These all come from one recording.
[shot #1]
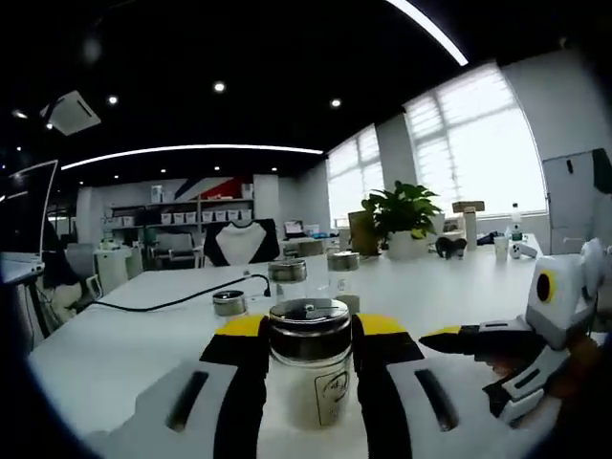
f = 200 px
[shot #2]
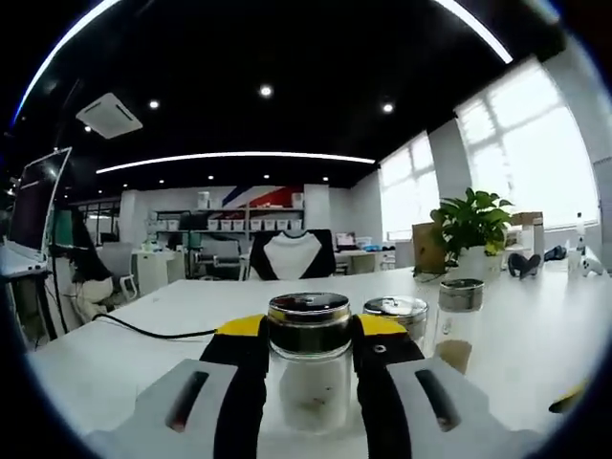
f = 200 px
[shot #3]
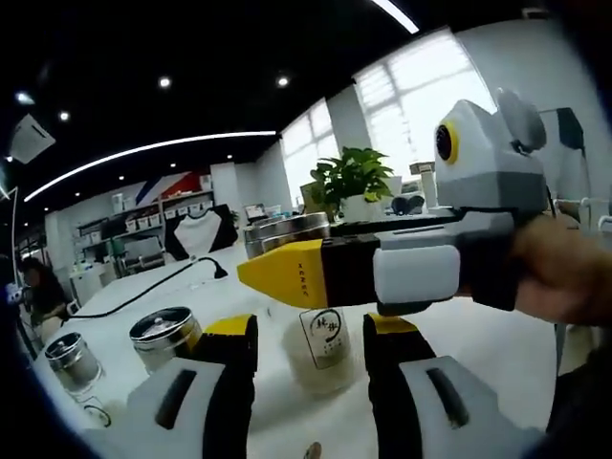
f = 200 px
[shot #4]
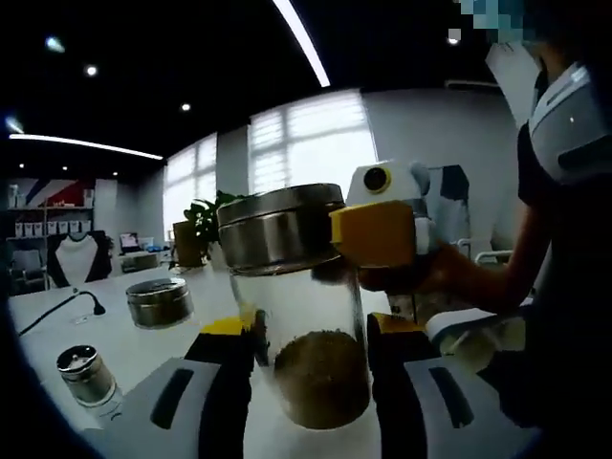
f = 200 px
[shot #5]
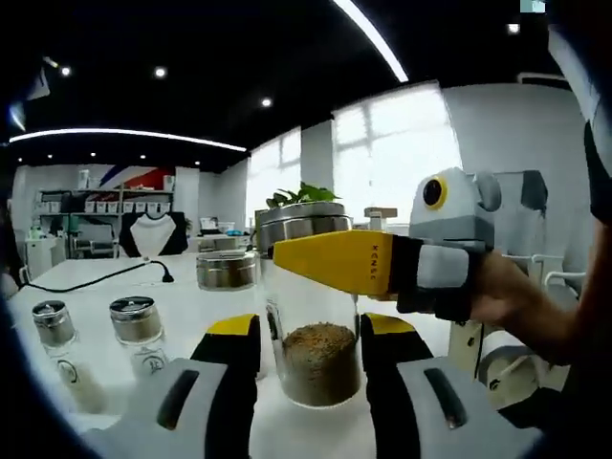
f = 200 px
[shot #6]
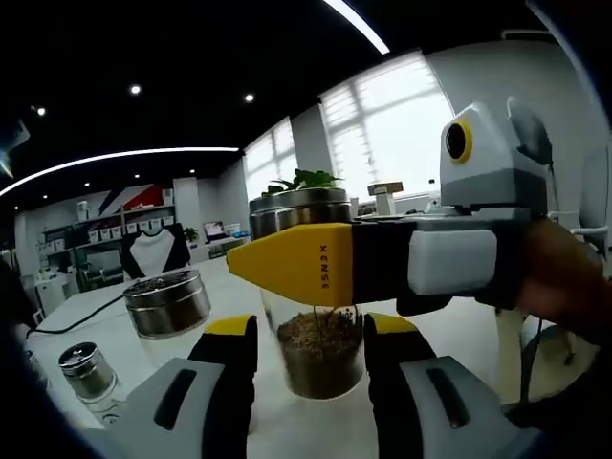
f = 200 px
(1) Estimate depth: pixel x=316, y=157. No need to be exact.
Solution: about 280 cm
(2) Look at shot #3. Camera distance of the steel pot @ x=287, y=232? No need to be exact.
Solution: about 10 cm
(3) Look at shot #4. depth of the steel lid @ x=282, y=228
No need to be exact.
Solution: about 7 cm
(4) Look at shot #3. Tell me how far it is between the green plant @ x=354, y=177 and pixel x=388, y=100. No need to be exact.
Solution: about 203 cm
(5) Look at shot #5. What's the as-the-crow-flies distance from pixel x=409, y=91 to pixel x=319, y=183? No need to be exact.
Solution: about 190 cm
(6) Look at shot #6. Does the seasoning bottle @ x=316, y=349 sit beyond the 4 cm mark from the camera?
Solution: yes
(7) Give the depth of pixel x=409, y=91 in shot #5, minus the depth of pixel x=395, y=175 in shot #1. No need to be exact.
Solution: -75 cm
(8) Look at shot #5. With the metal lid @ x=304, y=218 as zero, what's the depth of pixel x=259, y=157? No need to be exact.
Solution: about 395 cm
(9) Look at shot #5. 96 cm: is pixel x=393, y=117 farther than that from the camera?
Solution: yes
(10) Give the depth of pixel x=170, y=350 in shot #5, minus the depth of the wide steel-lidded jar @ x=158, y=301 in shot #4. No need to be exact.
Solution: 7 cm
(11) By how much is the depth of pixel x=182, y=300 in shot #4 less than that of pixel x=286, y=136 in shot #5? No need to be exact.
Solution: 339 cm
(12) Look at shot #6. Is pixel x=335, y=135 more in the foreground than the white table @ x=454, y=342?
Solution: no
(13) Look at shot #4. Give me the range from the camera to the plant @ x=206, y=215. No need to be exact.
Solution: about 84 cm
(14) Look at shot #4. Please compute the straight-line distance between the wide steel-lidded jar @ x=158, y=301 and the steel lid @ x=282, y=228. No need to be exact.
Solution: about 10 cm
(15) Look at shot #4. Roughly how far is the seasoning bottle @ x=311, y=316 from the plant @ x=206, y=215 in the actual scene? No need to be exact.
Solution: about 91 cm
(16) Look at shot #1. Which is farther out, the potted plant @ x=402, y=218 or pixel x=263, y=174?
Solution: pixel x=263, y=174
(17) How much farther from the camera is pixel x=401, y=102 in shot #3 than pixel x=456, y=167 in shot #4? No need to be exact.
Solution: 35 cm
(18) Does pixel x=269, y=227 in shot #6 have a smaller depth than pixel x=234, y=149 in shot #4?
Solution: yes
